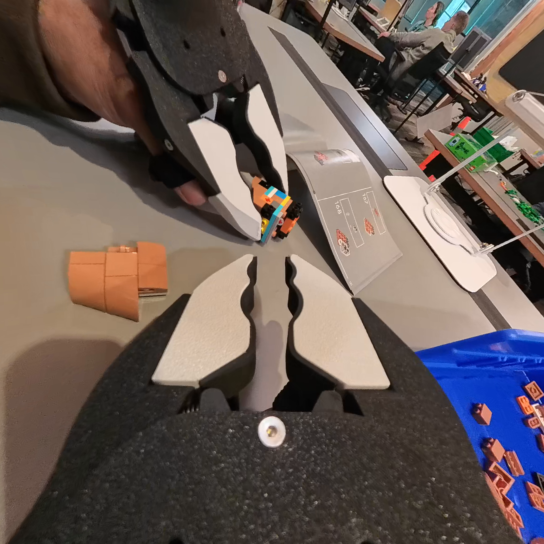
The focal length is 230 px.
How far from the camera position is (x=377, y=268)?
0.260 metres

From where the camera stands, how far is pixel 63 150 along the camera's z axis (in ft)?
0.552

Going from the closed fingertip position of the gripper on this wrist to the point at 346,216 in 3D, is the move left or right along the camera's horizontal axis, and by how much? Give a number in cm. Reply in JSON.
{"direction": "right", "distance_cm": 8.1}

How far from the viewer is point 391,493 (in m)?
0.042

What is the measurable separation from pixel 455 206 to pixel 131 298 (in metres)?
3.915

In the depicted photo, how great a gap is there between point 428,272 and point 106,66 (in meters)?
0.371

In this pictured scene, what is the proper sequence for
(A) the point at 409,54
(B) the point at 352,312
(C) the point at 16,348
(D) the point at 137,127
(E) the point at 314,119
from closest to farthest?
1. (B) the point at 352,312
2. (C) the point at 16,348
3. (D) the point at 137,127
4. (E) the point at 314,119
5. (A) the point at 409,54

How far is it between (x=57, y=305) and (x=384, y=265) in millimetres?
289

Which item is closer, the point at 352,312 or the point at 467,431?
the point at 352,312

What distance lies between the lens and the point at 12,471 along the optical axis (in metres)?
0.093

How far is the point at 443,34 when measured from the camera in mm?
2605

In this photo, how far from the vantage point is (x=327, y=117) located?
0.415 m

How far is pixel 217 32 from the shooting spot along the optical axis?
0.129 meters

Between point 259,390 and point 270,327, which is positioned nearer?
point 259,390

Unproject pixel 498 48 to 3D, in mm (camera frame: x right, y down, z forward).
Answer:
(4240, -4187, 4266)

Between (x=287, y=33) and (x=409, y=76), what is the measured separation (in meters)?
3.579

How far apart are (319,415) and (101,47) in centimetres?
19.4

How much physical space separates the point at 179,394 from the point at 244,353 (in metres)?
0.020

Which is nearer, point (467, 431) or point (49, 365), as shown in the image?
point (49, 365)

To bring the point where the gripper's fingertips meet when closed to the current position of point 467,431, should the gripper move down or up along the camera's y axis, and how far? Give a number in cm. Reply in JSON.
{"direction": "down", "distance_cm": 14.8}

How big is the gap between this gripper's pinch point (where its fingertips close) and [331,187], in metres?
0.138

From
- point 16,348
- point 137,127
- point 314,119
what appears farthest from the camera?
point 314,119

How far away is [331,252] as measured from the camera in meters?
0.243

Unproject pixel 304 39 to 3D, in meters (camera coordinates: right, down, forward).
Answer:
(0.086, -0.612, 0.602)

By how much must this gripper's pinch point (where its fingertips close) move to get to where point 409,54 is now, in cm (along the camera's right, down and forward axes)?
(170.7, -269.0, 268.8)

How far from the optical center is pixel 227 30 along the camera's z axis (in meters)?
0.134

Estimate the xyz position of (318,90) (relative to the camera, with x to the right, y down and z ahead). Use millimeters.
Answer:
(94, -366, 461)
